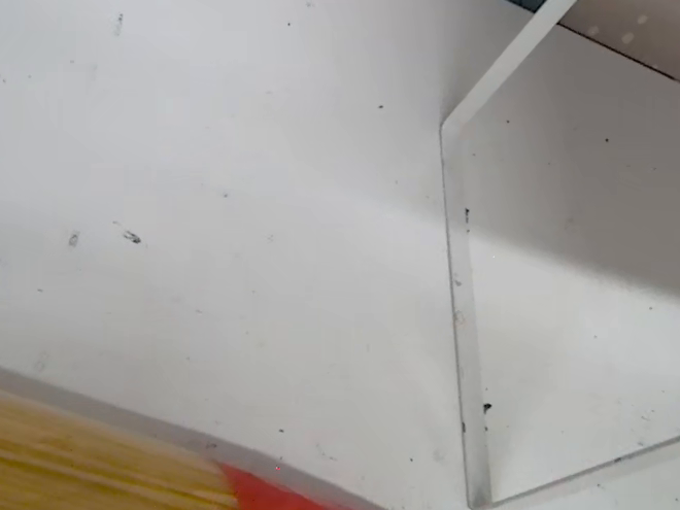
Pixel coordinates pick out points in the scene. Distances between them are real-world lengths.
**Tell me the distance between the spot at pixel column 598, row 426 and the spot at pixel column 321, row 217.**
Roughly 17 cm

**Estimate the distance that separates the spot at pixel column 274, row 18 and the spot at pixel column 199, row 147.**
Roughly 10 cm

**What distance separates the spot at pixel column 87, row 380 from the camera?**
Roughly 25 cm

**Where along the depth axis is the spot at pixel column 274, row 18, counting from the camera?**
Roughly 39 cm

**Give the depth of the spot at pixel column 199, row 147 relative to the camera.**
Roughly 32 cm

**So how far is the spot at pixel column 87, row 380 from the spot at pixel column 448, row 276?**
Roughly 19 cm

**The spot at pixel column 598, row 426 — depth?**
Roughly 35 cm

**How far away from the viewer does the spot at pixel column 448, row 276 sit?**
Roughly 36 cm

